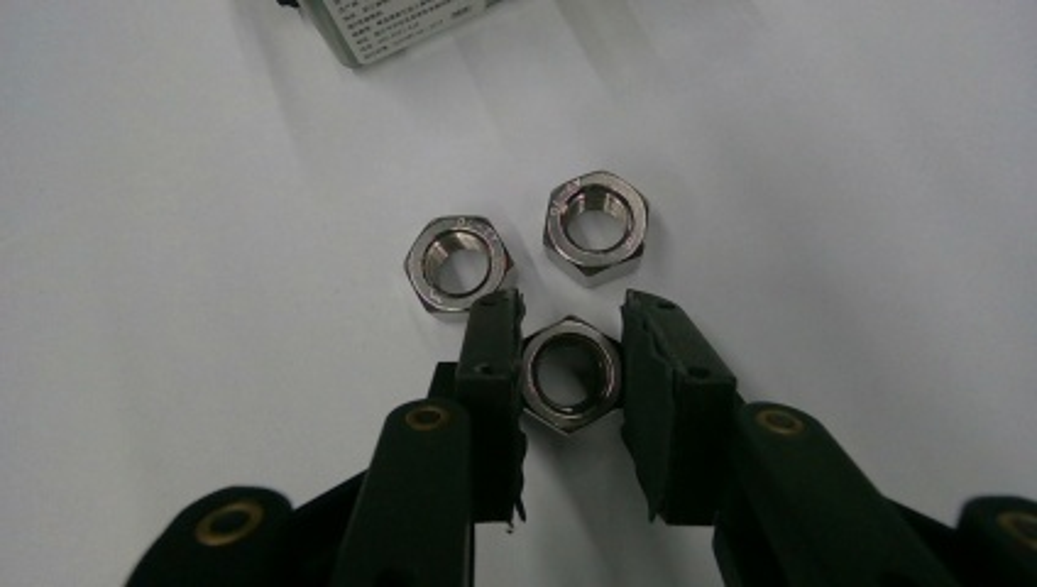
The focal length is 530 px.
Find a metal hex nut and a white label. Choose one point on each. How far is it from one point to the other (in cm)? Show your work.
Metal hex nut: pixel (566, 417), depth ≈ 9.3 cm
White label: pixel (382, 25), depth ≈ 12.6 cm
Gap across the image ≈ 9.4 cm
Depth gap = 12.6 − 9.3 = 3.3 cm
Straight-line distance = √(gap across the image² + depth gap²) = √(9.4² + 3.3²) = 10.0 cm
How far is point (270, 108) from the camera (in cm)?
14.0
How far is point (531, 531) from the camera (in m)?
0.109
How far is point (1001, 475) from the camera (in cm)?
10.3
